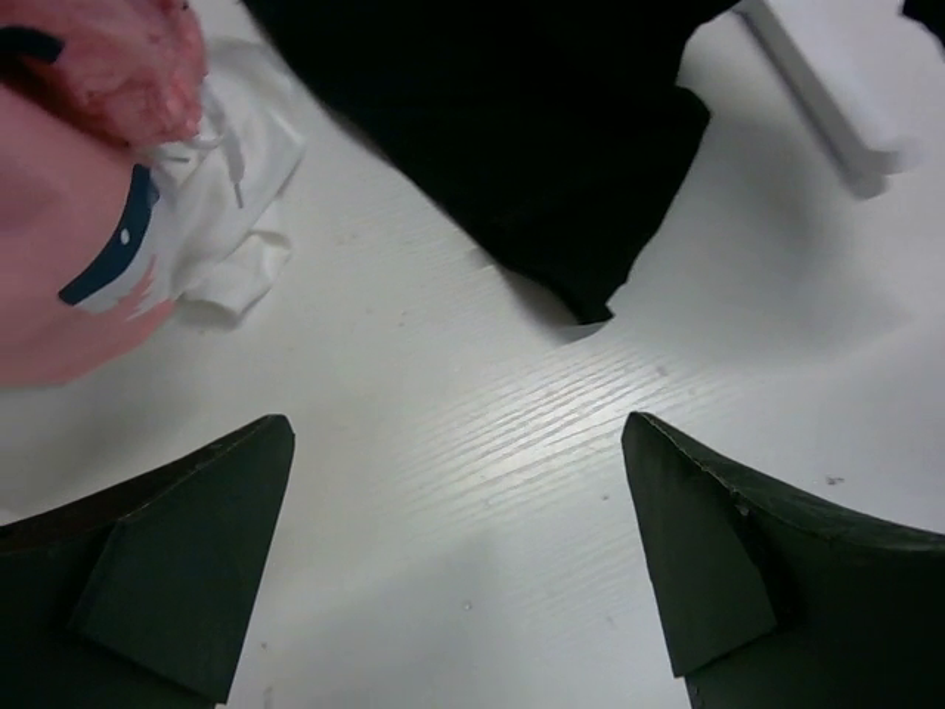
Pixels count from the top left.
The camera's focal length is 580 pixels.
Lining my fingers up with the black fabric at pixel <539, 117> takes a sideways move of 4 cm to the right.
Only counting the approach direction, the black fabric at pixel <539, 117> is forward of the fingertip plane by 26 cm.
